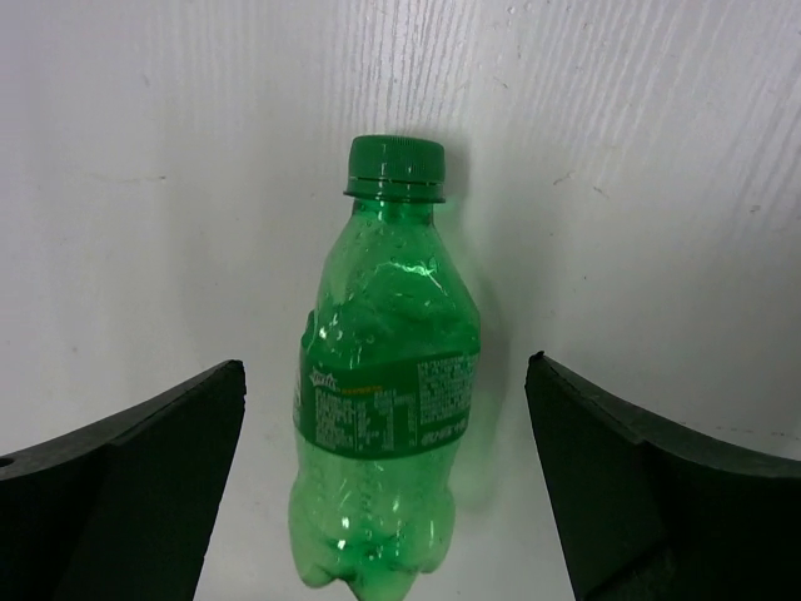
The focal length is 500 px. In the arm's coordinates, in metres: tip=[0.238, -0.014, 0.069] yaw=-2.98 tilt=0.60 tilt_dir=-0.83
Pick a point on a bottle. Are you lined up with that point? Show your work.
Bottle: pixel (391, 343)
Where the gripper would land if it went straight down: (385, 368)
Error right in the image ~ 0.002 m
Error up in the image ~ 0.009 m
Image right, in the arm's axes = (cos(yaw), sin(yaw)) = (cos(-2.98), sin(-2.98)) = (-0.987, -0.161)
Image up, in the arm's axes = (-sin(yaw), cos(yaw)) = (0.161, -0.987)
Move = error right * image right + error up * image up = 0.002 * (-0.987, -0.161) + 0.009 * (0.161, -0.987) = (-0.001, -0.009) m
New position = tip + move = (0.238, -0.014) + (-0.001, -0.009) = (0.237, -0.023) m
Length of the move = sqrt((-0.001)**2 + (-0.009)**2) = 0.009 m
Lined up (within 0.02 m)? 0.009 < 0.02, so yes
